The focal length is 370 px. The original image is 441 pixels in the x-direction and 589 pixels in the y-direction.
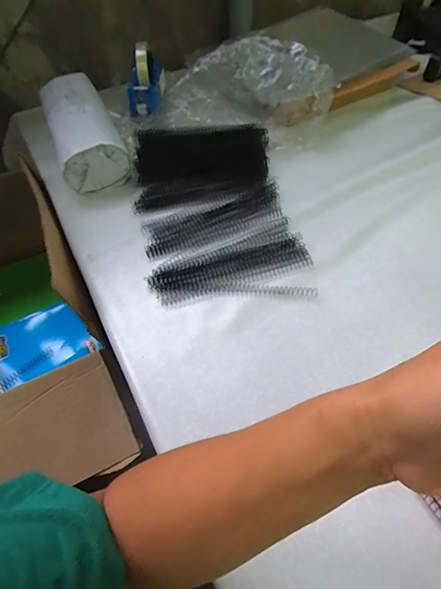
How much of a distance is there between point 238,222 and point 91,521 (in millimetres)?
444

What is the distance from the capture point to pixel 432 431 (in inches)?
5.81

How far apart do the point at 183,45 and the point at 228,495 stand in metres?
1.20

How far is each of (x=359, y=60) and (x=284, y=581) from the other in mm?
1158

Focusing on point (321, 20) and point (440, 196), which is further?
point (321, 20)

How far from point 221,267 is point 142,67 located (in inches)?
17.60

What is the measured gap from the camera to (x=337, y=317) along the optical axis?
48.9 cm

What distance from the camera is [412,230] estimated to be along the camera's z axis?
0.58m

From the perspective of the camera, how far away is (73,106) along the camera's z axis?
64.6 cm

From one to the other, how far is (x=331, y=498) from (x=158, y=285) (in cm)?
36.9

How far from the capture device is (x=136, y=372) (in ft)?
1.44

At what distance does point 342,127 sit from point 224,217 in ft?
1.11

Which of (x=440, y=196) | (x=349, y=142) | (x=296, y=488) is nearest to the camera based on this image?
(x=296, y=488)

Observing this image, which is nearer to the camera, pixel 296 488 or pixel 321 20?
pixel 296 488

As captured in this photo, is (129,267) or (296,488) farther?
(129,267)

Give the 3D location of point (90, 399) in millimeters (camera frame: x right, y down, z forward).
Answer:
(-202, 163, 576)

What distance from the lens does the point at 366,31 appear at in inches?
37.25

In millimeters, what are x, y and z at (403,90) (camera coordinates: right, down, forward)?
(399, -443, 808)

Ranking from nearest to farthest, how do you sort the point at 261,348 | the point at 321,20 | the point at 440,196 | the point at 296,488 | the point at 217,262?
the point at 296,488 < the point at 261,348 < the point at 217,262 < the point at 440,196 < the point at 321,20

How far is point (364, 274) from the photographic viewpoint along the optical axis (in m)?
0.53

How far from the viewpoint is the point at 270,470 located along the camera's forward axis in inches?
7.79

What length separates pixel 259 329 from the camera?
47.7 centimetres

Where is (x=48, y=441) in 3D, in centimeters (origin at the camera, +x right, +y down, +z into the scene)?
(-25.9, 22.2, 55.9)
